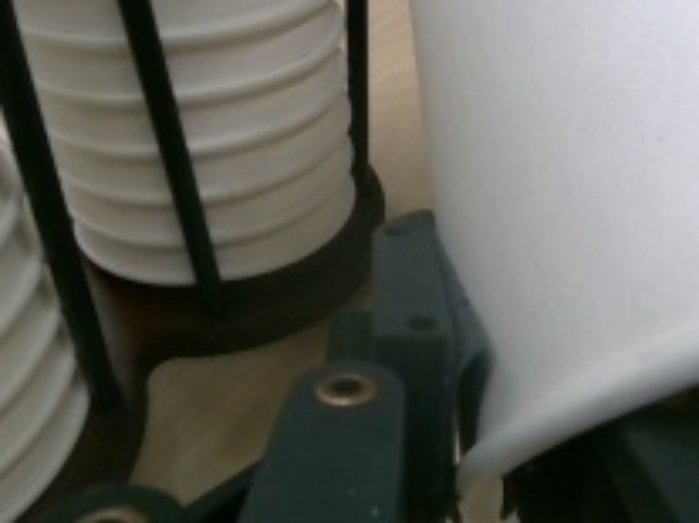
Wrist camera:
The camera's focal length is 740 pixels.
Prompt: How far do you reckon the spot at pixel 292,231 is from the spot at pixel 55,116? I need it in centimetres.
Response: 6.5 cm.

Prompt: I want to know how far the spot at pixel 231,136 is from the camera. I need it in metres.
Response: 0.175 m.

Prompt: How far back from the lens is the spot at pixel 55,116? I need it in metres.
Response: 0.180 m.

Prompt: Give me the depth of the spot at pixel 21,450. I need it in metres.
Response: 0.157 m.

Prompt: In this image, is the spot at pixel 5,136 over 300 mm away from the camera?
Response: No.

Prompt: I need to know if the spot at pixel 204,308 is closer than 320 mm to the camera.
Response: Yes.

